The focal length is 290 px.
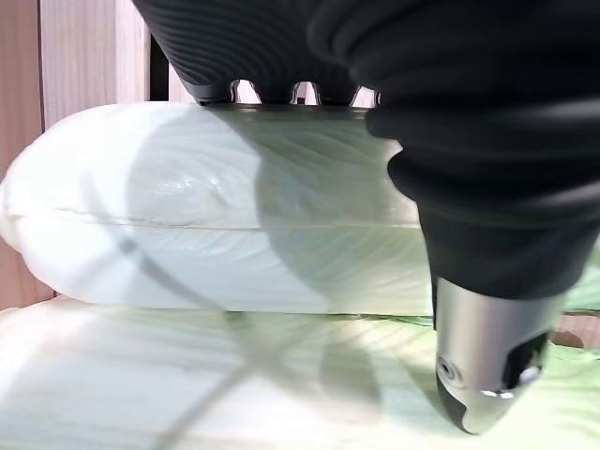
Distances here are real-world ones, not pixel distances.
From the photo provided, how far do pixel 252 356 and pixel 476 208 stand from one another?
11.0cm

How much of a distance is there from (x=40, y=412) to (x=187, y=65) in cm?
13.8

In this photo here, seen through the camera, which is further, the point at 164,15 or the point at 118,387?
the point at 118,387

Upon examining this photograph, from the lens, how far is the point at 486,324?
6.8 centimetres

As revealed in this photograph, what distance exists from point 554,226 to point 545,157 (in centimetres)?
1.4

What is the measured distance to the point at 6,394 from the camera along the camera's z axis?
11.4 centimetres

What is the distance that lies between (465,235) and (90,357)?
154 millimetres

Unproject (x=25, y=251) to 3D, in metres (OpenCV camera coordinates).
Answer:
(-0.115, 0.004, 0.120)

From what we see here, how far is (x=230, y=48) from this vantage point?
71mm

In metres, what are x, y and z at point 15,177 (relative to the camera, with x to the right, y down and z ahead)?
(-0.109, -0.024, 0.109)

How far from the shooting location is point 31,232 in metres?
0.114

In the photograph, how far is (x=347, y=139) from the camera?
0.089 m

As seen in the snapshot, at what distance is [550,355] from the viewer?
0.418ft

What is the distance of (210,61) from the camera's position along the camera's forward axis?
0.257 ft

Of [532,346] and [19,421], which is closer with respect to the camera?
[532,346]

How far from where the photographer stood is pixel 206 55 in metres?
0.076

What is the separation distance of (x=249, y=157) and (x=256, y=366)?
0.288ft

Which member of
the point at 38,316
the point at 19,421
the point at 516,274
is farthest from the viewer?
the point at 38,316

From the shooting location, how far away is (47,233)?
0.372ft

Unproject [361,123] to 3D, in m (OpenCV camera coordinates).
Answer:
(0.017, -0.037, 0.090)

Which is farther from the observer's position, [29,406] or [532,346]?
[29,406]

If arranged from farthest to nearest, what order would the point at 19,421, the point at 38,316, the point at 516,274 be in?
the point at 38,316
the point at 19,421
the point at 516,274

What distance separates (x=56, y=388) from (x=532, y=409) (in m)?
0.190
